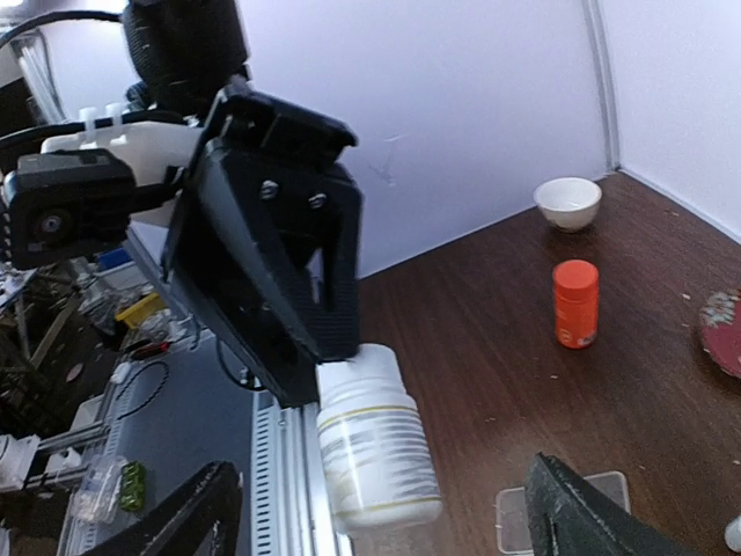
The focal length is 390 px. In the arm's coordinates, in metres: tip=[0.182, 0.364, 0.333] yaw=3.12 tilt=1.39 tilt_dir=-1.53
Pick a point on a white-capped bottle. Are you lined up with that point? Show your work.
White-capped bottle: at (379, 472)
Spot straight below the gripper: (382, 485)
Offset right in the image ~ -0.001 m
Offset up in the image ~ 0.004 m
Image right, in the arm's axes = (cos(yaw), sin(yaw)) = (cos(3.12), sin(3.12)) = (-1.000, 0.022)
Image up, in the arm's axes = (-sin(yaw), cos(yaw)) = (-0.022, -1.000)
Move = offset right * image right + offset up * image up = -0.001 * (-1.000, 0.022) + 0.004 * (-0.022, -1.000) = (0.001, -0.004) m
Goal = tip + move = (0.182, 0.364) + (0.001, -0.004) = (0.183, 0.360) m
Length of the move = sqrt(0.001**2 + (-0.004)**2) = 0.004 m
Lined up (within 0.02 m)? 0.004 < 0.02, so yes
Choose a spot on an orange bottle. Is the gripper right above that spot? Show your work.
Orange bottle: at (574, 277)
Spot straight below the gripper: (382, 485)
Offset right in the image ~ 0.168 m
Offset up in the image ~ 0.291 m
Image right, in the arm's axes = (cos(yaw), sin(yaw)) = (cos(3.12), sin(3.12)) = (-1.000, 0.022)
Image up, in the arm's axes = (-sin(yaw), cos(yaw)) = (-0.022, -1.000)
Move = offset right * image right + offset up * image up = 0.168 * (-1.000, 0.022) + 0.291 * (-0.022, -1.000) = (-0.174, -0.287) m
Goal = tip + move = (0.182, 0.364) + (-0.174, -0.287) = (0.008, 0.077) m
Length of the move = sqrt((-0.174)**2 + (-0.287)**2) = 0.336 m
Lined up (within 0.02 m)? 0.336 >= 0.02, so no
